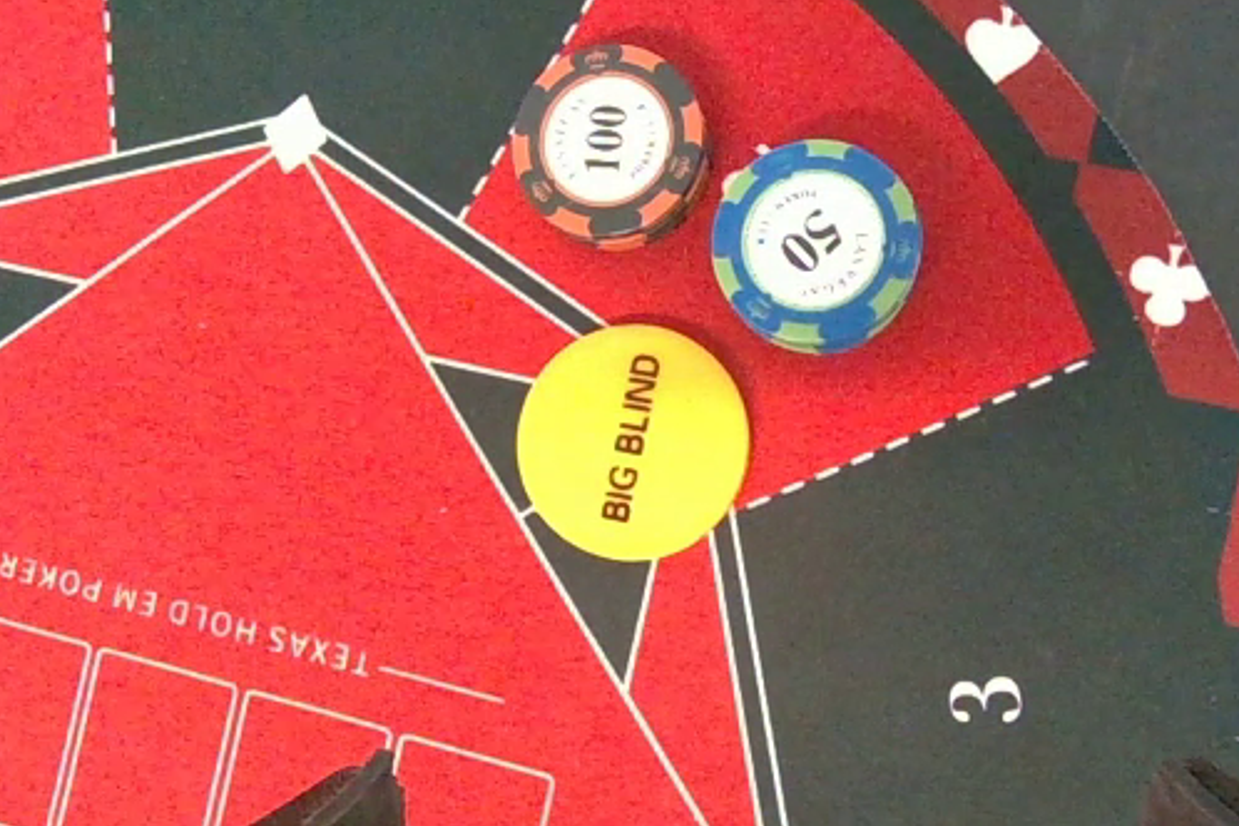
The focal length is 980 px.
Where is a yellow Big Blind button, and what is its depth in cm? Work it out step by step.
Location: (635, 421)
Edges: (633, 324), (633, 558)
Span in pixels = 558 − 324 = 234 px
Real span ≈ 4.8 cm
Distance from the camera = focal length × real span / span in pixels = 980 × 4.8 / 234 = 20.1 cm
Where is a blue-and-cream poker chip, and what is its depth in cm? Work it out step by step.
Location: (817, 247)
Edges: (817, 140), (817, 352)
Span in pixels = 352 − 140 = 212 px
Real span ≈ 4.1 cm
Distance from the camera = focal length × real span / span in pixels = 980 × 4.1 / 212 = 19.0 cm
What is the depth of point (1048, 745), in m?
0.19
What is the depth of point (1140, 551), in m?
0.19
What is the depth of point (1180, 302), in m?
0.19
